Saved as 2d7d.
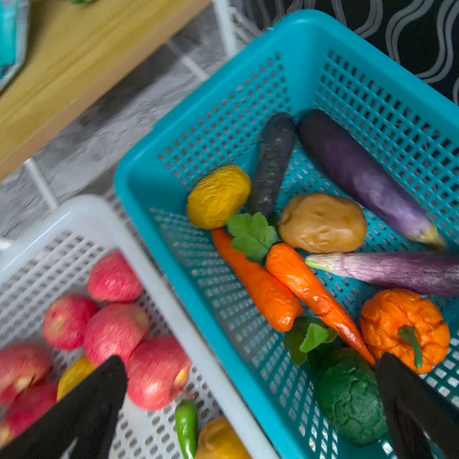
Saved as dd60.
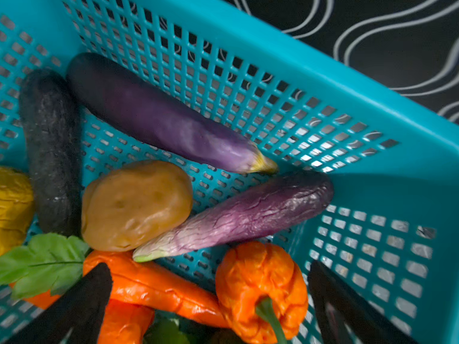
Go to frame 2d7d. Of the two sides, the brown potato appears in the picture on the right.
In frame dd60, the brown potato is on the left.
